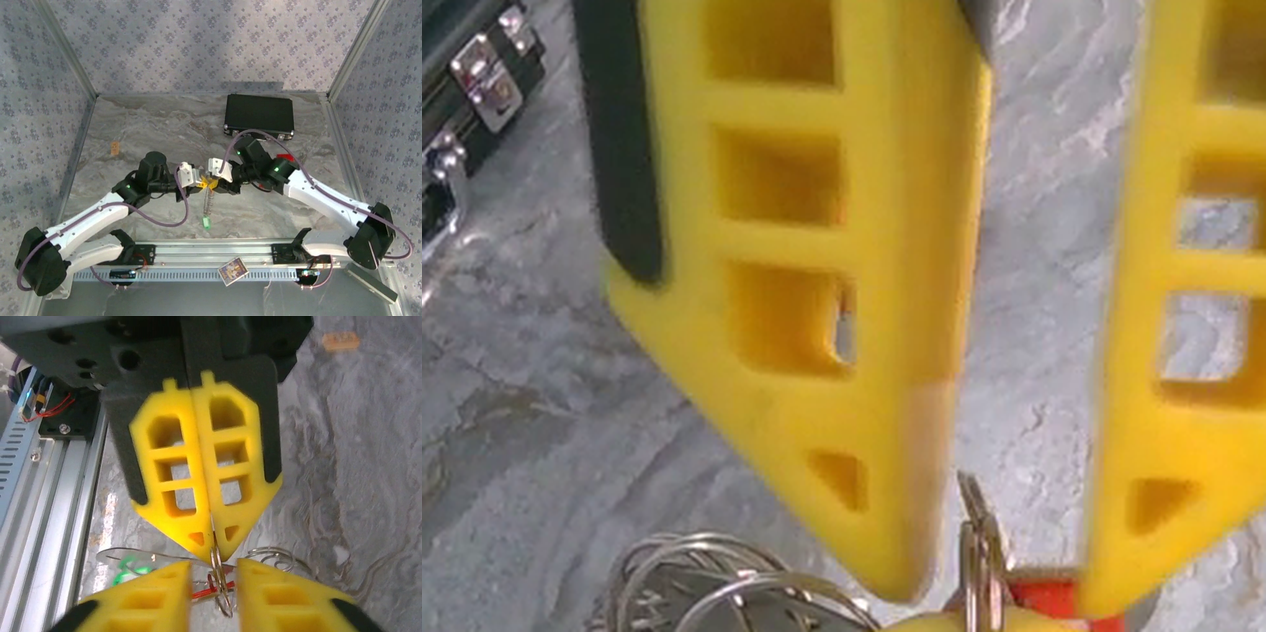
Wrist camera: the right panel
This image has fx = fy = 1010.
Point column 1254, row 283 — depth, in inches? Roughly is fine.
3 in
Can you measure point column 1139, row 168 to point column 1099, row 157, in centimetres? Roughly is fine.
36 cm
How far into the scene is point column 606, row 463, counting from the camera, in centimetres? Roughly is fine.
37 cm
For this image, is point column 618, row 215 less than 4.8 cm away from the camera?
no
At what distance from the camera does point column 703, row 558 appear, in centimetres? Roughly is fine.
29 cm
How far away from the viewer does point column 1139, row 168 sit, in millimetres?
70 mm
